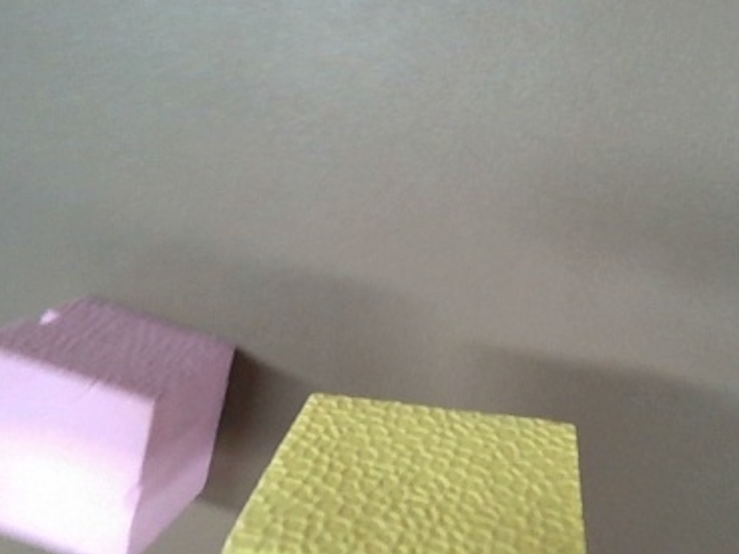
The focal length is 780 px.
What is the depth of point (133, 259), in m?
0.275
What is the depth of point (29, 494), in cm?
24.2
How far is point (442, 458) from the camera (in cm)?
15.2
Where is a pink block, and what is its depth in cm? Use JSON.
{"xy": [93, 400], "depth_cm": 22.9}
